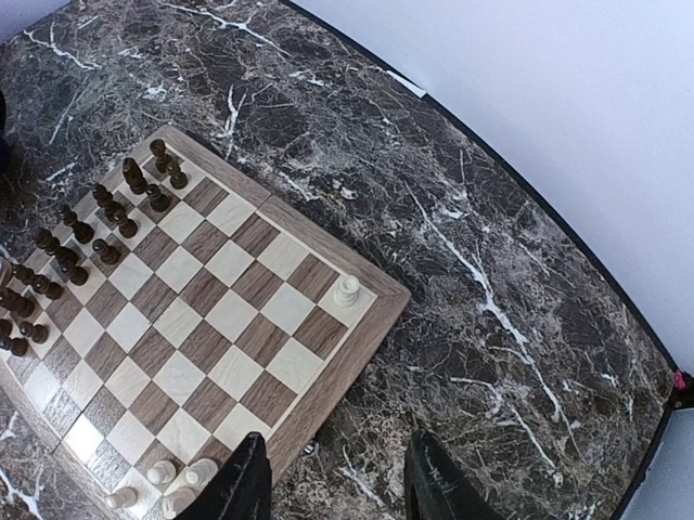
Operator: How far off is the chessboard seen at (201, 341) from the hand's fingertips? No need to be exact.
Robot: approximately 7 inches
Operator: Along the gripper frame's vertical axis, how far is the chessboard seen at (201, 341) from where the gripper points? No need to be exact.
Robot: 3 inches down
